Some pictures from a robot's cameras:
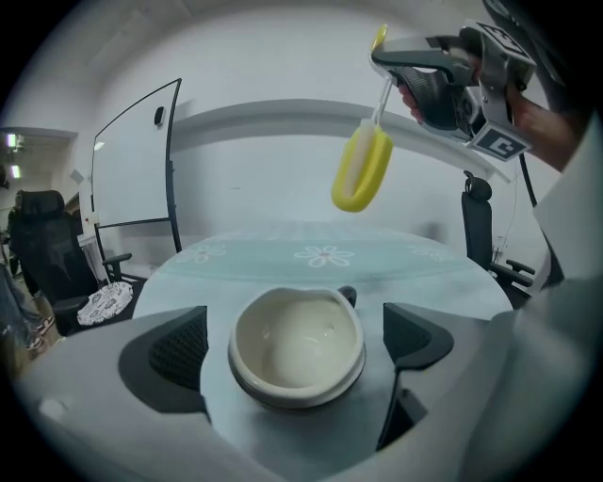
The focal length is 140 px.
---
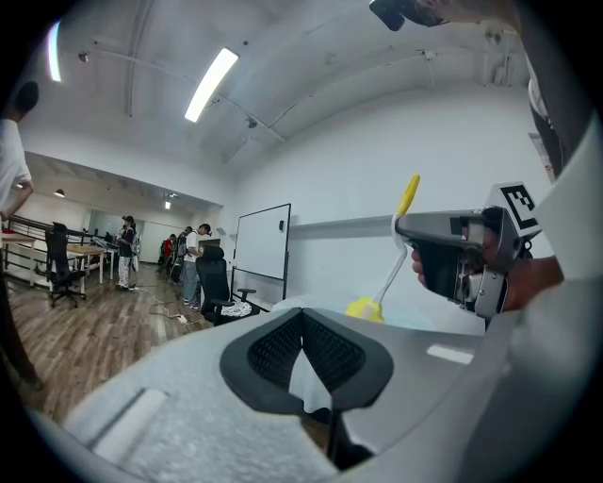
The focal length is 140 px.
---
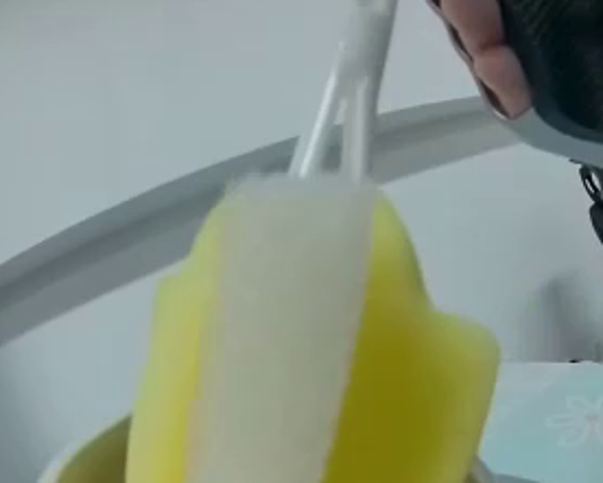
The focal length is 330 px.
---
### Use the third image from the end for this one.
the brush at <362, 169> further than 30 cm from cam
no

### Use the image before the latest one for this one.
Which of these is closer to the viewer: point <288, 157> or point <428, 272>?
point <428, 272>

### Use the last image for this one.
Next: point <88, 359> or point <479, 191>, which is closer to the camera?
point <88, 359>

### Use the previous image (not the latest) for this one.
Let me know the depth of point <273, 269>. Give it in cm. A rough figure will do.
178 cm

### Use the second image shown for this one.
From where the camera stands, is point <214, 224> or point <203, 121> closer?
point <203, 121>

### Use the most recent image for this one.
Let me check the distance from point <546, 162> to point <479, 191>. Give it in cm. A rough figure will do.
53 cm

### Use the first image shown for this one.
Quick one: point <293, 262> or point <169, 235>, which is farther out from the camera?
point <169, 235>

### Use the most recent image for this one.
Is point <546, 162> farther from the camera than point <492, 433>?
yes

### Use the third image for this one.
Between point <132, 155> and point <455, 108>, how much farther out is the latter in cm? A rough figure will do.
40 cm

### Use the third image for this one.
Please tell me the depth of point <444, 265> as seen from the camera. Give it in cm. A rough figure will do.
117 cm

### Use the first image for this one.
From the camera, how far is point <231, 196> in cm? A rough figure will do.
96 cm

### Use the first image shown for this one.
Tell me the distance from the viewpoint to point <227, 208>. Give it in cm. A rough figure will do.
98 cm

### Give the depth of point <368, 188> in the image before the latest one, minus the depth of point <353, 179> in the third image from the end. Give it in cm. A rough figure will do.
124 cm

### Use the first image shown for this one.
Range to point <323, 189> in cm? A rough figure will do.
97 cm

